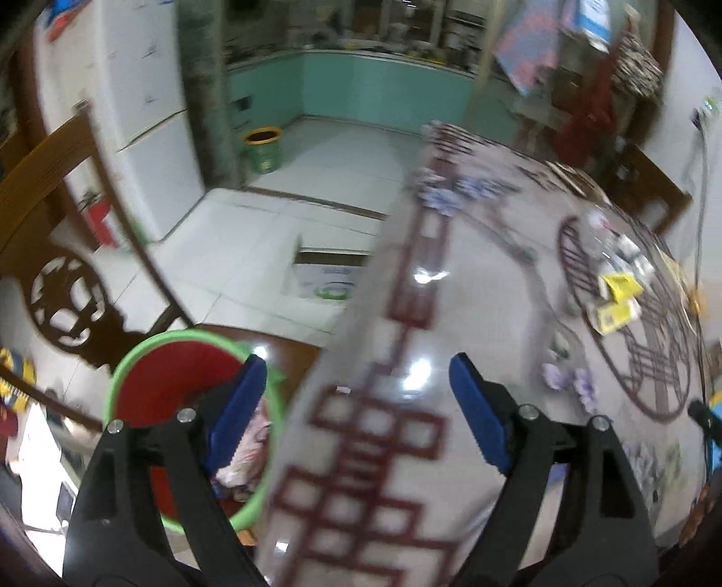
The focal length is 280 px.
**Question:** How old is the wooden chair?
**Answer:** Can't tell from a photo.

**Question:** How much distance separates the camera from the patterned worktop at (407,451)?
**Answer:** 174 mm.

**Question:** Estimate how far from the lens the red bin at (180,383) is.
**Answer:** 321 mm.

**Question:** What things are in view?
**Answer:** A patterned table, wooden chairs, a basin, a bucket, a box on the floor, teal cabinets, hanging cloths and a gripper.

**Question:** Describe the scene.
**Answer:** A glossy table with a floral and lattice pattern fills much of the view, with a wooden chair beside it holding a red basin with a green rim. Behind them is a white tiled floor leading to a kitchen area with teal cabinets. Two dark gripper fingers with blue pads reach in from the bottom.

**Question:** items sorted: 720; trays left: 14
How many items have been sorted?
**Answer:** 720 items have been sorted.

